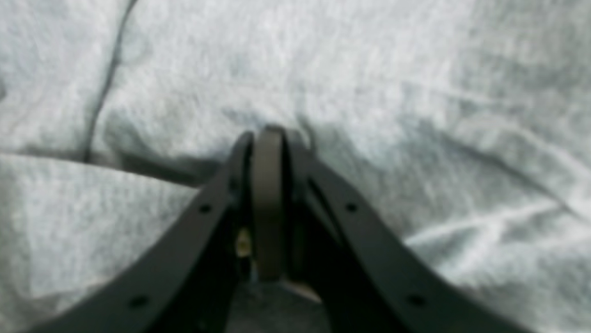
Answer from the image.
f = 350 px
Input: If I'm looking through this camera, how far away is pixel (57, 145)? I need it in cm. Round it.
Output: 13
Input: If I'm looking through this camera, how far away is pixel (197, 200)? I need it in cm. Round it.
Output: 9
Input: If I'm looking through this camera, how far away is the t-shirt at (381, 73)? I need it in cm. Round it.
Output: 11
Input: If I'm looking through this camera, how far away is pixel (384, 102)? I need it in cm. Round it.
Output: 11
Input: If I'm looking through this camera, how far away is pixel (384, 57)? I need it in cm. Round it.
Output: 11
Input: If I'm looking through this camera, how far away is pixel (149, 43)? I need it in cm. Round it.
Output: 13
